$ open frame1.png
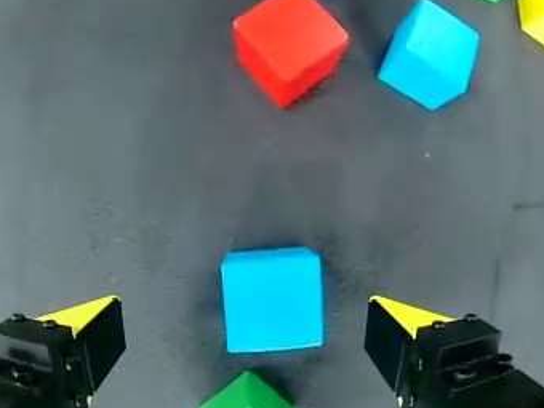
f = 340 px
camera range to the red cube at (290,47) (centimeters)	10.3
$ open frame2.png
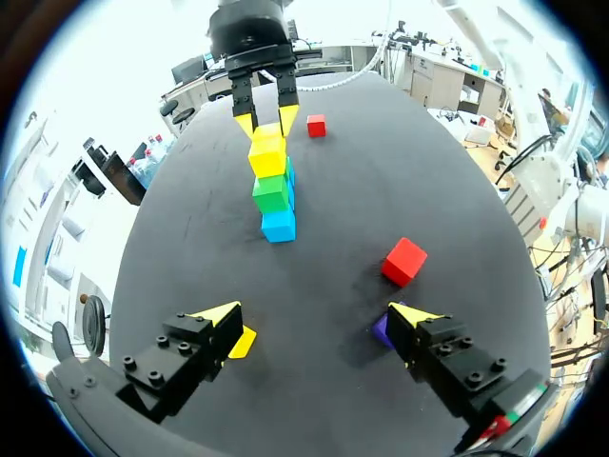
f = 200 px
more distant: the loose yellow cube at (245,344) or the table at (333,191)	table
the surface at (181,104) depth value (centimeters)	210.5
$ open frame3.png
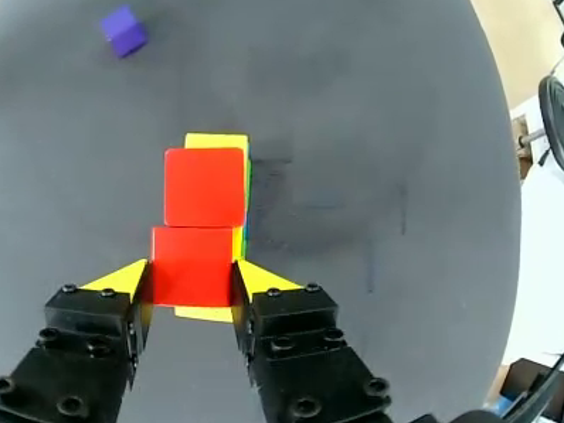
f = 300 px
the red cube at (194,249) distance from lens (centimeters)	10.3
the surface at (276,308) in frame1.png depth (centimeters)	9.9
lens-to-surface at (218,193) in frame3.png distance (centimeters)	10.3
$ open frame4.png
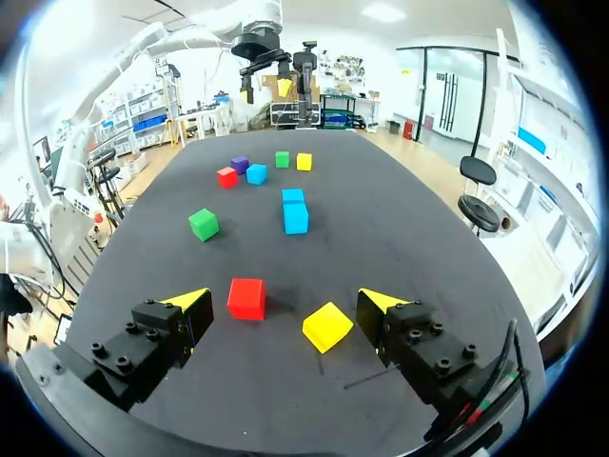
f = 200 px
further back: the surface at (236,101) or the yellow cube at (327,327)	surface at (236,101)
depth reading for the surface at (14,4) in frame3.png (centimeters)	19.5
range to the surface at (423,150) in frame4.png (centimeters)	316.1
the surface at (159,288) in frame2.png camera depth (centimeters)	20.9
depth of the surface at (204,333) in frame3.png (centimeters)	21.9
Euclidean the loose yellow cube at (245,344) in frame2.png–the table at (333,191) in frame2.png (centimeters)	20.6
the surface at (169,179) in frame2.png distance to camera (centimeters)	33.9
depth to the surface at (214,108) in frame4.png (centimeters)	202.1
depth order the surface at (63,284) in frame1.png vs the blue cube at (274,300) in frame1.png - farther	surface at (63,284) in frame1.png
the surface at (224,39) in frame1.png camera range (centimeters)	13.2
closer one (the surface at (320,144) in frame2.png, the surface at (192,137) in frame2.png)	surface at (320,144) in frame2.png
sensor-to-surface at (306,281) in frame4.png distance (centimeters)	21.4
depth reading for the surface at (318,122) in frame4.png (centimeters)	367.3
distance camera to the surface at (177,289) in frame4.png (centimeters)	20.0
